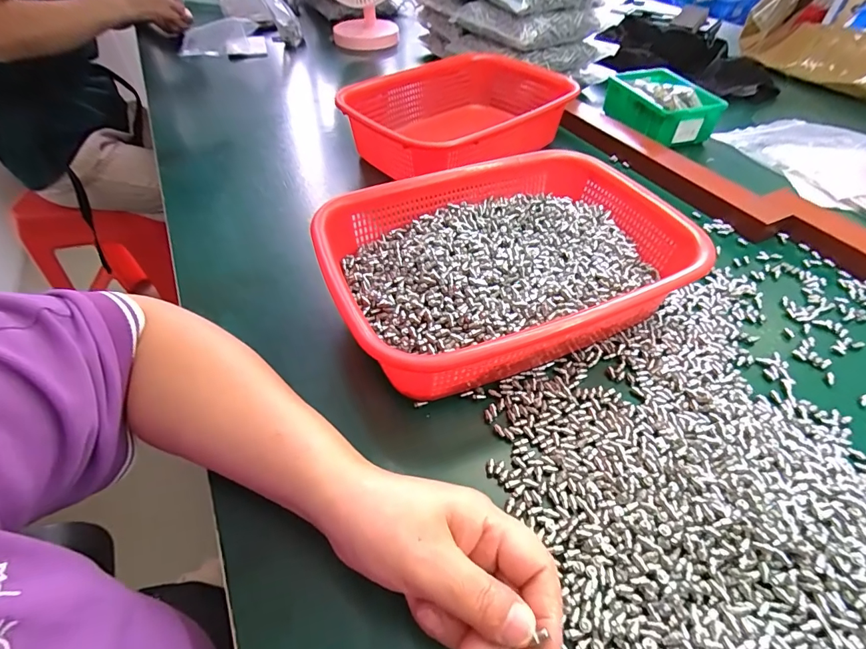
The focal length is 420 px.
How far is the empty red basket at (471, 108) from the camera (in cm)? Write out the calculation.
Endpoints: (350, 132), (577, 83)
True size ≈ 30.8 cm
Apparent size = √((577 − 350)² + (132 − 83)²) = 232 px
Distance = focal length × true size / apparent size = 420 × 30.8 / 232 = 55.8 cm
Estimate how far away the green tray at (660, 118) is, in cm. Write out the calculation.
Endpoints: (610, 77), (713, 131)
True size ≈ 16.6 cm
Apparent size = √((713 − 610)² + (131 − 77)²) = 116 px
Distance = focal length × true size / apparent size = 420 × 16.6 / 116 = 60.1 cm
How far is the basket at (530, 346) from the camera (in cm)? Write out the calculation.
Endpoints: (354, 339), (698, 225)
True size ≈ 30.9 cm
Apparent size = √((698 − 354)² + (339 − 225)²) = 362 px
Distance = focal length × true size / apparent size = 420 × 30.9 / 362 = 35.9 cm
